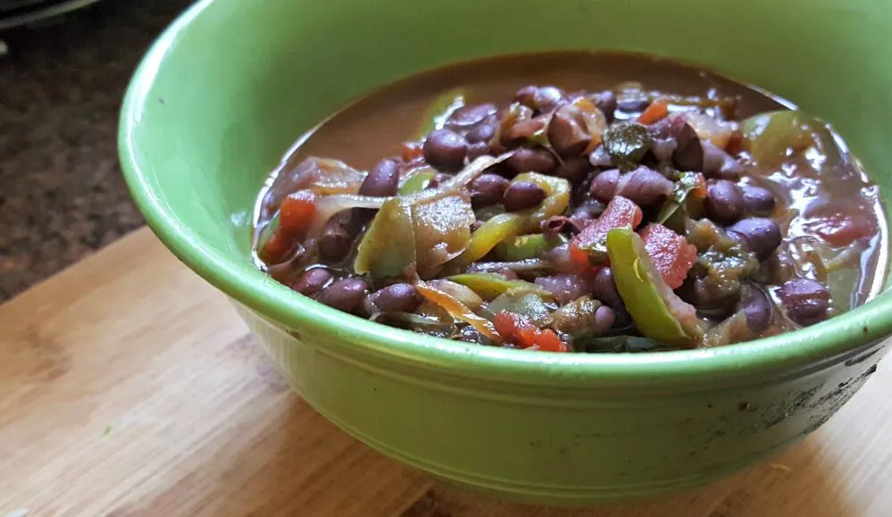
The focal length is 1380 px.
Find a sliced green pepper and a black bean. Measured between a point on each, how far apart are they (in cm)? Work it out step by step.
Sliced green pepper: at (649, 292), depth ≈ 28.6 cm
Black bean: at (757, 235), depth ≈ 31.7 cm
Gap in the image plane ≈ 3.2 cm
Depth gap = 31.7 − 28.6 = 3.1 cm
Distance = √(gap in the image plane² + depth gap²) = √(3.2² + 3.1²) = 4.5 cm
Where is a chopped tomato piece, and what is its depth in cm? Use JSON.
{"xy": [527, 333], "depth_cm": 28.8}
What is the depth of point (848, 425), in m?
0.323
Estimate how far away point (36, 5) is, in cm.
43.1
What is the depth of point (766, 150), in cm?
36.0
